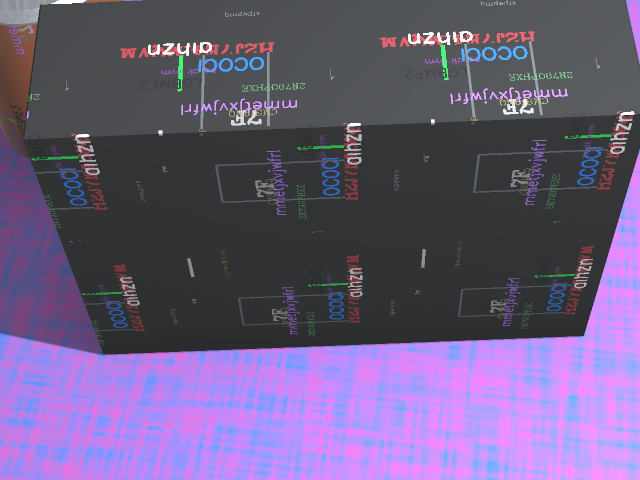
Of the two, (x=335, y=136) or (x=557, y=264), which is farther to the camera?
(x=557, y=264)

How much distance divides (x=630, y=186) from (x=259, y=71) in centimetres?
23.7

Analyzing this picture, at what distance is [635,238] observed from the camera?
1.923ft

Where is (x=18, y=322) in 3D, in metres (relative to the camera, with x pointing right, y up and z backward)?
(-0.137, -0.038, -0.572)

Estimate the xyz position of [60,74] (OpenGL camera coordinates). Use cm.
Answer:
(-9.2, 5.8, -44.3)

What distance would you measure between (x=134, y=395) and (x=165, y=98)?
6.54 inches

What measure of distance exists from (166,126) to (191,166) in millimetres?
21

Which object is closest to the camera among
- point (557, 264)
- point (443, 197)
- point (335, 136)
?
point (335, 136)

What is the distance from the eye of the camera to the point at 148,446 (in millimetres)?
537

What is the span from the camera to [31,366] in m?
0.56

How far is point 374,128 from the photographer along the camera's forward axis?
42.9cm

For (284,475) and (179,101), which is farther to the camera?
(284,475)

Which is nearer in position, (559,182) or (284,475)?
(559,182)

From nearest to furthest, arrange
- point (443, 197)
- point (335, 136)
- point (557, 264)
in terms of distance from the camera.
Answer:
point (335, 136)
point (443, 197)
point (557, 264)

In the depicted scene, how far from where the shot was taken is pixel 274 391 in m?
0.55

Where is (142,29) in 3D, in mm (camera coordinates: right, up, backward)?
(-64, 76, -454)

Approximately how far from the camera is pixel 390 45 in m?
0.45

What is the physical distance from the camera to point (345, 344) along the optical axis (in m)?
0.56

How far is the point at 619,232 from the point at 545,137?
168 mm

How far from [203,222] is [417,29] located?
4.24 inches

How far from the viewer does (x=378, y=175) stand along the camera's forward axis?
0.45 meters

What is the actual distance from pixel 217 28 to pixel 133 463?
19.4 cm

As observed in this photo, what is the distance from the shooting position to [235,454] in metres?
0.53
